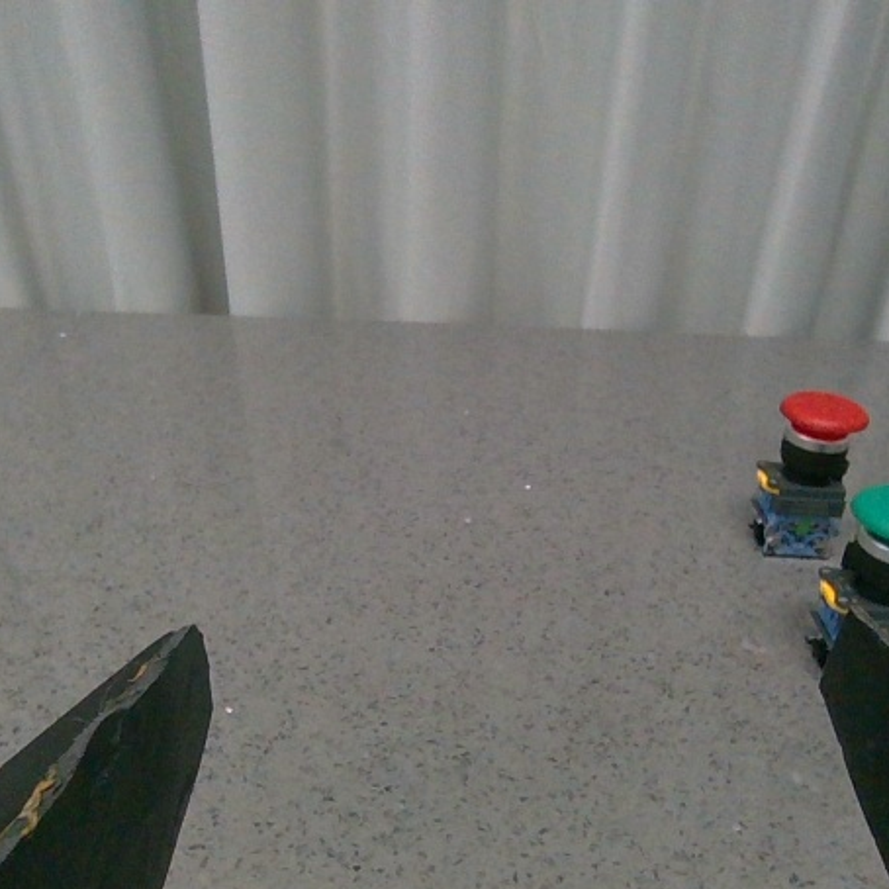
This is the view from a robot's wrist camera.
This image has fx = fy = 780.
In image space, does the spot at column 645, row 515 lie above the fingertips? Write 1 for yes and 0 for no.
1

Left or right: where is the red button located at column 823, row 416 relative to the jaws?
right

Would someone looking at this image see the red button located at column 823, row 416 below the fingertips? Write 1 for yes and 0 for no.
0

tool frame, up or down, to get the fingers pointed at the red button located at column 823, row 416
down

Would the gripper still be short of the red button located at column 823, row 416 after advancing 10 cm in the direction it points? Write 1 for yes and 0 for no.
1

